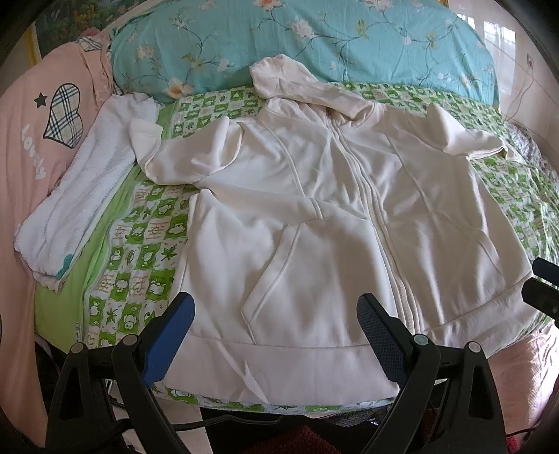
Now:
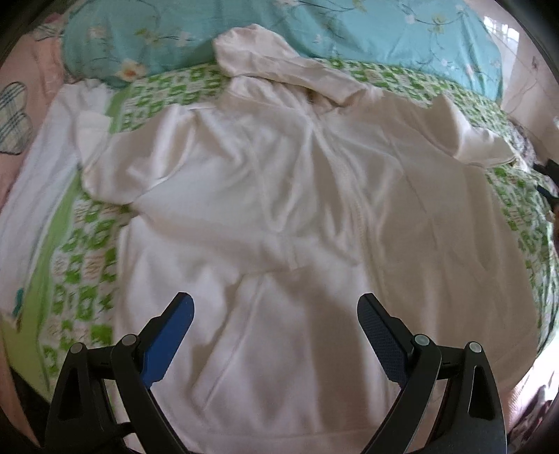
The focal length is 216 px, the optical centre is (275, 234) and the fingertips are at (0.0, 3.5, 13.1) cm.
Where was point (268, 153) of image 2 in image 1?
[299, 153]
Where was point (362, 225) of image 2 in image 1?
[369, 198]
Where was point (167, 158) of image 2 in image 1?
[223, 155]
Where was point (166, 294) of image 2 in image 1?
[229, 238]
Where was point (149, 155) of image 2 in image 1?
[209, 151]
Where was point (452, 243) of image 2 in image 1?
[441, 209]
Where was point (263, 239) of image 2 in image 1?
[300, 200]
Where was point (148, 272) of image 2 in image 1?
[216, 221]
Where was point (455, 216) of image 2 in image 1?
[443, 191]
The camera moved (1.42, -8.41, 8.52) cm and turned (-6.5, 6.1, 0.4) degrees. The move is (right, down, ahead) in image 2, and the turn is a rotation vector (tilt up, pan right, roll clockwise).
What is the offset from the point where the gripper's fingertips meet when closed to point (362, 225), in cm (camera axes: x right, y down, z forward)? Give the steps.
In image 1: (369, 198)
Lens distortion: too large to triangulate
Estimated depth ≈ 22.3 cm
Right of the camera ≈ 9.6 cm
Down from the camera ≈ -1.0 cm
Offset = (right, down, depth) - fingertips = (9.6, -1.0, 22.3) - (0.0, 3.5, 13.1) = (9.6, -4.5, 9.2) cm
If I closed now, would that point be between the fingertips? no
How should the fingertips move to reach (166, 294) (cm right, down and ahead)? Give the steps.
In image 1: (229, 238)
Lens distortion: too large to triangulate
Estimated depth ≈ 17.9 cm
Right of the camera ≈ -10.1 cm
Down from the camera ≈ 5.6 cm
Offset = (right, down, depth) - fingertips = (-10.1, 5.6, 17.9) - (0.0, 3.5, 13.1) = (-10.1, 2.1, 4.8) cm
If I closed now, would that point be between the fingertips? no
